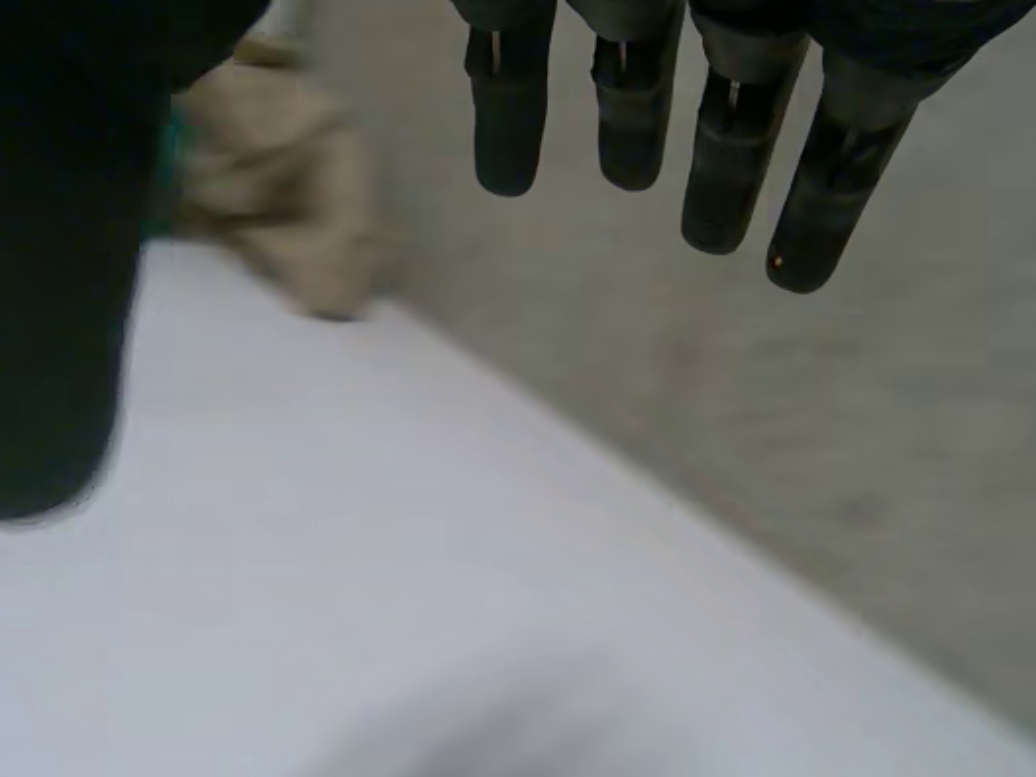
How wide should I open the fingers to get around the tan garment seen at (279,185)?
Just about 17 cm.
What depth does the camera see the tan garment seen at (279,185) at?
70 cm.
